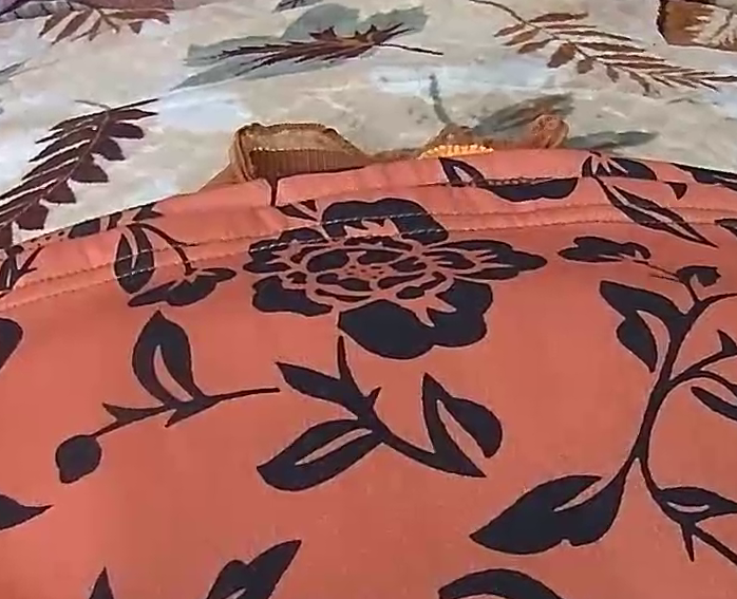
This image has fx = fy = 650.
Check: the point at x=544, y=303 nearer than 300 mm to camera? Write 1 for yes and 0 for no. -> 1
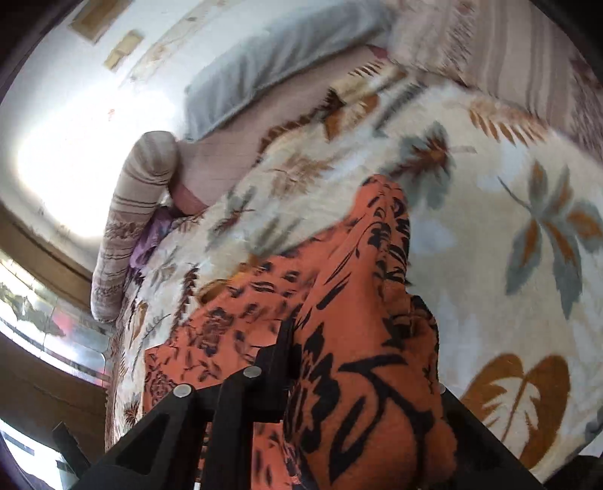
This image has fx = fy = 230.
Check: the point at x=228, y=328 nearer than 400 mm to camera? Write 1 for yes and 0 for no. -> 1
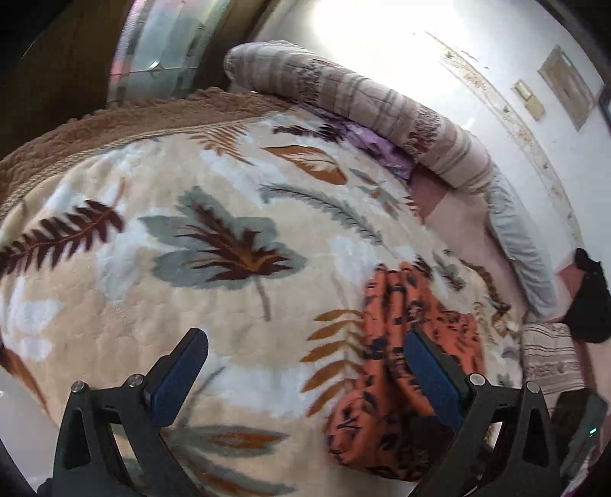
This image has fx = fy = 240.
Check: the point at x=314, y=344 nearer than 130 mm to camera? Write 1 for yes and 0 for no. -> 0
